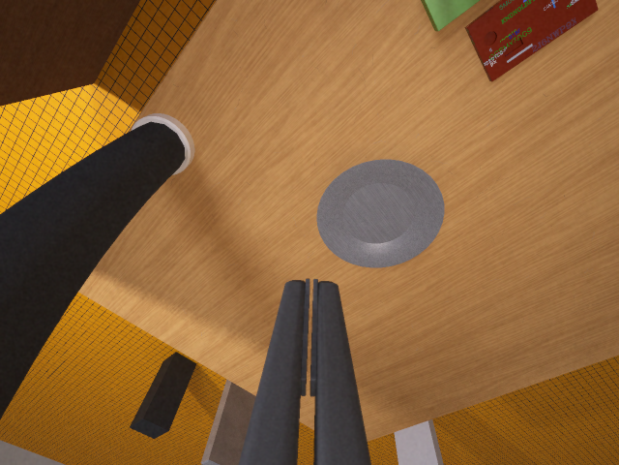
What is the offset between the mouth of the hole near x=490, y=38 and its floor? 0.4cm.
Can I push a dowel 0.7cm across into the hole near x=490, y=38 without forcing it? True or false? True.
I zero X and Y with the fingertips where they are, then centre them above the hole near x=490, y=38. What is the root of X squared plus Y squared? 19.9cm.
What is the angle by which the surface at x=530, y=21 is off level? 0°.
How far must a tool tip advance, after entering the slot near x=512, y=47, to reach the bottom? 0.4cm.
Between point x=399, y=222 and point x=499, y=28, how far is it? 28.2cm.
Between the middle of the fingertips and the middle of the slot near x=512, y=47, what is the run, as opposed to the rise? 22.4cm.
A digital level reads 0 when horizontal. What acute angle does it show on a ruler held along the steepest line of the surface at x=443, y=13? 0°.
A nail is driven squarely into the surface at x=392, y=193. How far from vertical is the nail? 0°.
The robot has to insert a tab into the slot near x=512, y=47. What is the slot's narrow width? 0.9cm.
